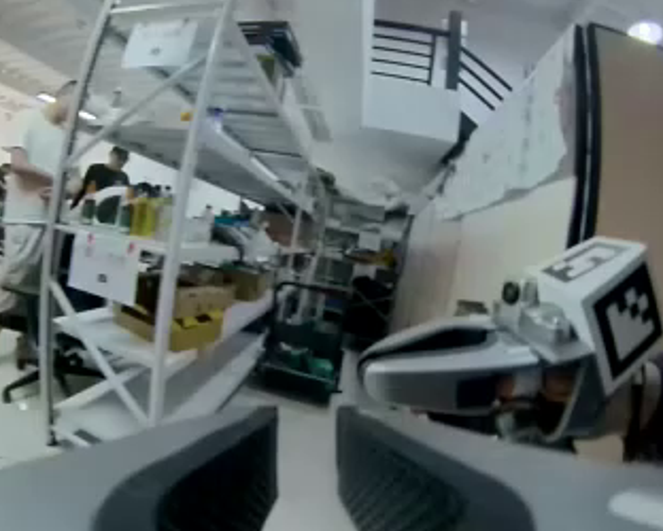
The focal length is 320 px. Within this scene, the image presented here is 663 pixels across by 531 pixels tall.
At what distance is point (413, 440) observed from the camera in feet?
0.274

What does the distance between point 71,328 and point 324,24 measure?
7.247 feet

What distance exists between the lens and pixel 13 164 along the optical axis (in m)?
1.243

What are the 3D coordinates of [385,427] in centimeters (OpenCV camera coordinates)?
(1.8, 5.1, 9.5)

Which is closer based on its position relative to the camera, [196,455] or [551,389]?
[196,455]

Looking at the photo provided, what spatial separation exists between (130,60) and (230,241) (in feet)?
3.132

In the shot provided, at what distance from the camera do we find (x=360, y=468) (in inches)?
3.87

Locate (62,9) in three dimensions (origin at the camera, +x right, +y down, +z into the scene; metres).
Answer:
(-2.444, -2.390, 1.851)

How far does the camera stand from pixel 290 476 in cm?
138.3

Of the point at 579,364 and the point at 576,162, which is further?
the point at 576,162

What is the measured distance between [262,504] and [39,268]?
217.5 centimetres

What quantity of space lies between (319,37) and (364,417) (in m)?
2.440

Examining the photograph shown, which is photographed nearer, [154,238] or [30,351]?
[154,238]

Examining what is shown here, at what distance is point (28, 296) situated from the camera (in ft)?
3.756

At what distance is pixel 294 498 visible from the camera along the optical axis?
1249mm

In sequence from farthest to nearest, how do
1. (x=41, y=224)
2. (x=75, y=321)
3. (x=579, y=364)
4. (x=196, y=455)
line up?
(x=41, y=224) → (x=75, y=321) → (x=579, y=364) → (x=196, y=455)

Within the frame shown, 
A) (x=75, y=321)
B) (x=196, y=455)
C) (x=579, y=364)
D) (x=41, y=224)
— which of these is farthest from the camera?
(x=41, y=224)

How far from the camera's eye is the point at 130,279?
3.148ft

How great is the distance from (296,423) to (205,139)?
66.01 inches

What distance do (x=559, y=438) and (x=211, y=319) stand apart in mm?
1333

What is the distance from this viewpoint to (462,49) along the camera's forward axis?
3.408 meters

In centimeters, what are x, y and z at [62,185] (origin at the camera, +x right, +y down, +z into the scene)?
(-103.1, -30.5, 96.9)

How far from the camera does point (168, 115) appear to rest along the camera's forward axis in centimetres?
99.7
